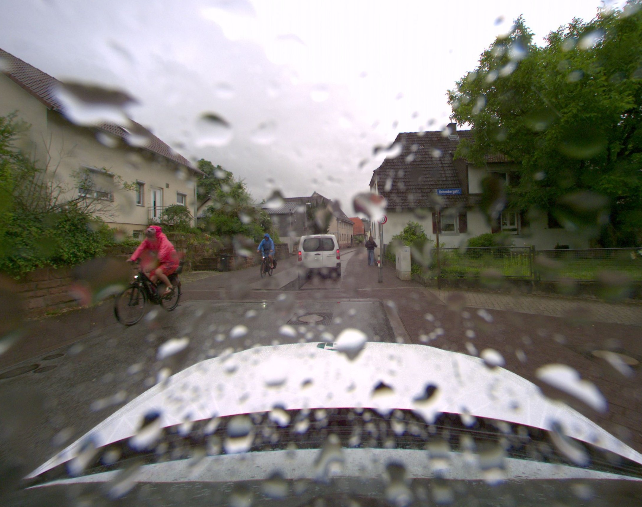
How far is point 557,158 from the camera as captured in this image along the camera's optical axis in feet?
40.7

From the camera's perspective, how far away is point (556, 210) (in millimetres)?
16079

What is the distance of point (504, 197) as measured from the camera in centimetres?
1666

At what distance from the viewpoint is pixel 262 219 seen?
78.9 ft

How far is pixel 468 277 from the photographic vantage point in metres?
7.75

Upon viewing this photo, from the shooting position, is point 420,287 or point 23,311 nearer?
point 23,311

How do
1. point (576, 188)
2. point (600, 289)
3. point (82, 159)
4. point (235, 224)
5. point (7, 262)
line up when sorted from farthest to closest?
point (235, 224) → point (576, 188) → point (82, 159) → point (600, 289) → point (7, 262)

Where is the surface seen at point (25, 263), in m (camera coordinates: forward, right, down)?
(5.78, -5.54, 0.16)

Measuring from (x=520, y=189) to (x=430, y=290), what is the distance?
45.0 ft

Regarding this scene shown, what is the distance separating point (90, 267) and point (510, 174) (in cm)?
2021

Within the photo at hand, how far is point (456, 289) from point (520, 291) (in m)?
1.61

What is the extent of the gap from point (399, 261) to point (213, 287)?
607cm

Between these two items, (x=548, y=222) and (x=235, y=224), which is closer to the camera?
(x=548, y=222)

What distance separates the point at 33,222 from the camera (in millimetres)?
6060

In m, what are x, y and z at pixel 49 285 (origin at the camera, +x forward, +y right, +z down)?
(6.39, -5.62, 0.63)

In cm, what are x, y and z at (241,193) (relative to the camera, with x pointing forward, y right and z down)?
(2672, -726, -555)

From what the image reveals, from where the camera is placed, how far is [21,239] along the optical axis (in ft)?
18.7

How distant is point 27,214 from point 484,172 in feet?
64.9

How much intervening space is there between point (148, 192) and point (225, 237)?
6.26 meters

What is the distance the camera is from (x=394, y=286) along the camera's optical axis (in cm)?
811

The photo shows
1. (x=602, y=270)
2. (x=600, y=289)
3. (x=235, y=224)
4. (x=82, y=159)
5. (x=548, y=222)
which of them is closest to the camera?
(x=600, y=289)

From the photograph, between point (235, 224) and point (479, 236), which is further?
point (235, 224)

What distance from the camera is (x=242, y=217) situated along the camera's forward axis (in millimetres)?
21265
